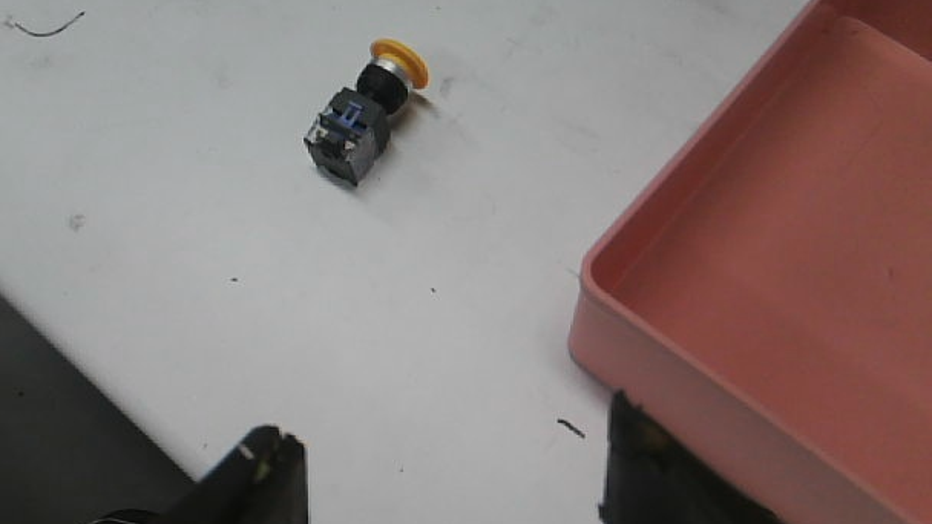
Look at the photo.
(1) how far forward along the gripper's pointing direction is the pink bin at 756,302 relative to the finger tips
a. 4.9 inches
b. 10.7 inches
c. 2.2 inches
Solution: b
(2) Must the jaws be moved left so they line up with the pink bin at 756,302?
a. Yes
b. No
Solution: b
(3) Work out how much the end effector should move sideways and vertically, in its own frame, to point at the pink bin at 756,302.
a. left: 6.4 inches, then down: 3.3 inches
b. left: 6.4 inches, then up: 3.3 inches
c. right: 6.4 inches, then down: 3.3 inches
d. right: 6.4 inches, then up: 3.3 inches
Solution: c
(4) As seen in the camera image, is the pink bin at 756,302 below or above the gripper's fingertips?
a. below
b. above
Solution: b
